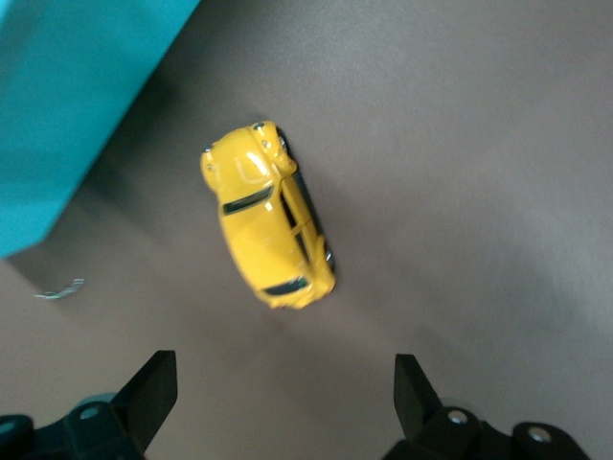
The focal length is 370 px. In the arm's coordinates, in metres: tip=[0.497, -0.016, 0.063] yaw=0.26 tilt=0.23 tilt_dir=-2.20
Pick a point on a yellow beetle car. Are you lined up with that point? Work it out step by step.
Yellow beetle car: pixel (283, 259)
Going straight down, the gripper lands at: (313, 305)
Offset right in the picture ~ -0.009 m
Offset up in the picture ~ 0.042 m
Picture right, in the arm's axes = (cos(yaw), sin(yaw)) = (cos(0.26), sin(0.26)) = (0.966, 0.257)
Picture up, in the arm's axes = (-sin(yaw), cos(yaw)) = (-0.257, 0.966)
Move = offset right * picture right + offset up * picture up = -0.009 * (0.966, 0.257) + 0.042 * (-0.257, 0.966) = (-0.019, 0.038) m
Target = tip + move = (0.497, -0.016) + (-0.019, 0.038) = (0.478, 0.022) m
Length of the move = sqrt((-0.019)**2 + 0.038**2) = 0.042 m
Lined up (within 0.02 m)? 0.042 >= 0.02, so no
